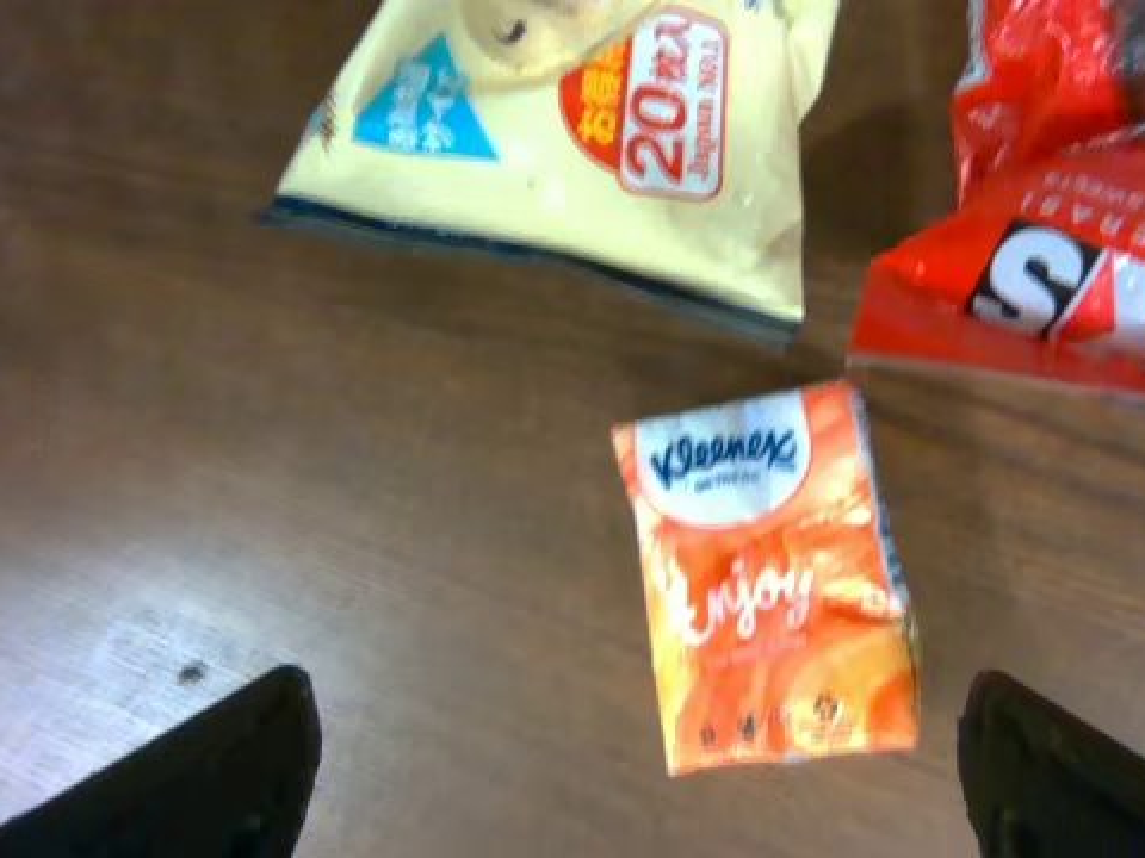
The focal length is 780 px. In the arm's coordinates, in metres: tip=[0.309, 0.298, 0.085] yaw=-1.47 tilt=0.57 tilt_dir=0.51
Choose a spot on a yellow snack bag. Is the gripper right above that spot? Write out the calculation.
Yellow snack bag: at (549, 129)
Where the gripper would land: (713, 627)
Gap right in the picture: about -0.029 m
Gap up in the picture: about 0.098 m
Picture right, in the arm's axes = (cos(yaw), sin(yaw)) = (cos(-1.47), sin(-1.47)) = (0.101, -0.995)
Picture up, in the arm's axes = (-sin(yaw), cos(yaw)) = (0.995, 0.101)
Move = gap right * picture right + gap up * picture up = -0.029 * (0.101, -0.995) + 0.098 * (0.995, 0.101) = (0.095, 0.039) m
Goal = tip + move = (0.309, 0.298) + (0.095, 0.039) = (0.404, 0.337) m
Length of the move = sqrt(0.095^2 + 0.039^2) = 0.103 m
Lined up (within 0.02 m)? 0.103 >= 0.02, so no
